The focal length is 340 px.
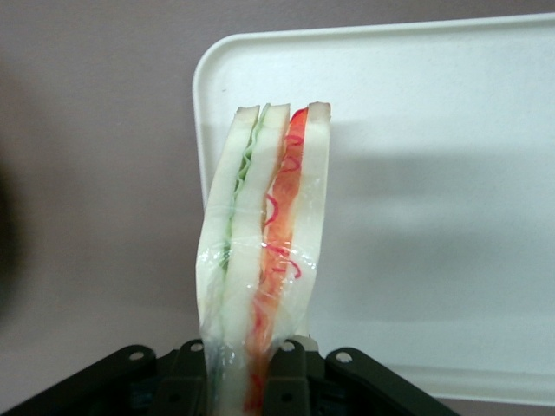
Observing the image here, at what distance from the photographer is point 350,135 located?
0.743 ft

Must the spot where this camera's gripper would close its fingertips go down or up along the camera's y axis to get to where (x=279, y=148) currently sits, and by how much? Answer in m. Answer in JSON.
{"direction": "up", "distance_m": 0.081}

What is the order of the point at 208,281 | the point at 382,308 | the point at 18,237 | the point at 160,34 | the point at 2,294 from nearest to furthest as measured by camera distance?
the point at 208,281
the point at 160,34
the point at 382,308
the point at 18,237
the point at 2,294

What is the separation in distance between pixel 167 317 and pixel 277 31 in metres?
0.24

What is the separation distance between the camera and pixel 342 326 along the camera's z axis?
0.27 metres

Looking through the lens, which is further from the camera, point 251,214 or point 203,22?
point 203,22

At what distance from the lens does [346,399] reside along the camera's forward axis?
0.341 ft

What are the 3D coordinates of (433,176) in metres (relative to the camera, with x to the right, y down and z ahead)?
(0.104, -0.024, 0.227)

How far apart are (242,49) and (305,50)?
0.04 m

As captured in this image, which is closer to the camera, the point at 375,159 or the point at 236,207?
the point at 236,207

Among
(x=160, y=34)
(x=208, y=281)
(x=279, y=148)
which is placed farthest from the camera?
(x=160, y=34)

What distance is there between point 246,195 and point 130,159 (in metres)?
0.16

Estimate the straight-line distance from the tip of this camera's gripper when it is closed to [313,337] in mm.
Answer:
128

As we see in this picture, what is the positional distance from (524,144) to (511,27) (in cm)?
7.0

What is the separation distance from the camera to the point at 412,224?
0.781ft

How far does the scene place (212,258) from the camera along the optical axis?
0.413ft

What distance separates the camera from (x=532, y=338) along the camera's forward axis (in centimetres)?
25.1

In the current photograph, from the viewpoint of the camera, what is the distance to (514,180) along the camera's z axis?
0.22m

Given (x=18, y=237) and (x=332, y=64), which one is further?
(x=18, y=237)

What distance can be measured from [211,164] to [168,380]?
0.17 meters

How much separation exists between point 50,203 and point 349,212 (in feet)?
0.79

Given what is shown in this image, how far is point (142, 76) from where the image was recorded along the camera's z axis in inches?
9.26

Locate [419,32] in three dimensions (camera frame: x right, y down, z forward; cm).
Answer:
(8.5, -11.0, 20.4)

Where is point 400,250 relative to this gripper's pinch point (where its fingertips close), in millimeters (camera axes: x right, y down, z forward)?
(100, -24, 82)

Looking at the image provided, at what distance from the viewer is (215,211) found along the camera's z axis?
134 millimetres

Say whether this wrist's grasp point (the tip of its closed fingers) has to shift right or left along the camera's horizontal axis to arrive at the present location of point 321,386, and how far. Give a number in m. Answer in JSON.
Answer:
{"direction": "right", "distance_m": 0.025}

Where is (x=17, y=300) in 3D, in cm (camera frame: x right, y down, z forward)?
(-24.1, 8.1, 30.7)
